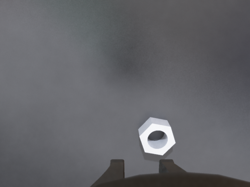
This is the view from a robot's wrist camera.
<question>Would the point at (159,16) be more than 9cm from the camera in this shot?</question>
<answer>Yep</answer>
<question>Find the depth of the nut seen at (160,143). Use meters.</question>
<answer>0.228m</answer>
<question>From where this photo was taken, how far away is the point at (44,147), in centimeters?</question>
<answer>23.7cm</answer>
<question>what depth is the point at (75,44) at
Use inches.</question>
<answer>8.2in</answer>
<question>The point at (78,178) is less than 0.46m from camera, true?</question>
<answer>Yep</answer>
